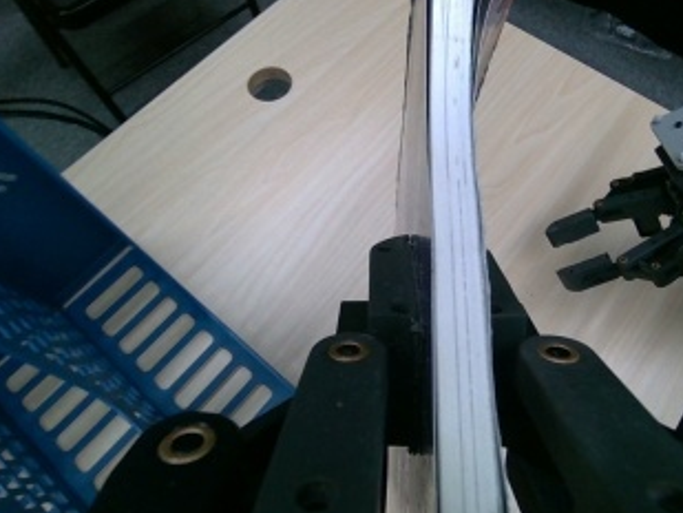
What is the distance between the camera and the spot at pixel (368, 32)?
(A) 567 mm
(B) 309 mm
A

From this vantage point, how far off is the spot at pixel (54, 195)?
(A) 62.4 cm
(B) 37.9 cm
B

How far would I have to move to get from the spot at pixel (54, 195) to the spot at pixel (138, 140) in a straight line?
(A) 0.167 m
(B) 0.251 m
A

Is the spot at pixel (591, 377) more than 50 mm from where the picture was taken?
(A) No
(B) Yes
B

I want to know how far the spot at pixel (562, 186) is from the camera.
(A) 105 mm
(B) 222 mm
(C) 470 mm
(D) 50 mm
C

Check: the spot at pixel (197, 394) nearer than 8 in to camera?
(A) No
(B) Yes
A

